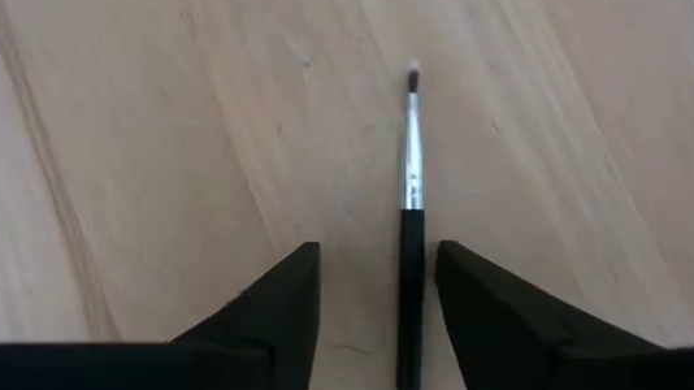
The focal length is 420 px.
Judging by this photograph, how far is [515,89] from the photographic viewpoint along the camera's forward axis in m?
0.092

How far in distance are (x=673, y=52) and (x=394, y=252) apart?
74 millimetres

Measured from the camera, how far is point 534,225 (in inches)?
3.50

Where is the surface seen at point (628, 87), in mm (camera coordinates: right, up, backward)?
(61, 23, -92)

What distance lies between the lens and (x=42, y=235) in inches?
3.45

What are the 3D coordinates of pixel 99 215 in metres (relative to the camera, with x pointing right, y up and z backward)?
(-0.053, -0.004, -0.089)

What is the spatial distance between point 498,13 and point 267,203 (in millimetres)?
65

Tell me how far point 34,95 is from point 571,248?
0.119 metres

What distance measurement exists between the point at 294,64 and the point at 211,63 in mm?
18

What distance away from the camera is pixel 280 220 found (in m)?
0.088

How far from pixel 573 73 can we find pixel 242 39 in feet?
0.237

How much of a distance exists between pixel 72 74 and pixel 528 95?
9.9 centimetres

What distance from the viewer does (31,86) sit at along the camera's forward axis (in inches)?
3.44

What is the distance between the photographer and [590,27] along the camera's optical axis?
0.301ft

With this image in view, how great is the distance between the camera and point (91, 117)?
8.9 cm

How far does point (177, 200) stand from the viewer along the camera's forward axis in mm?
89

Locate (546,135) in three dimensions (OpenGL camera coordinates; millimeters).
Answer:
(43, 13, -92)

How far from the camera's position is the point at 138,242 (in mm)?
89
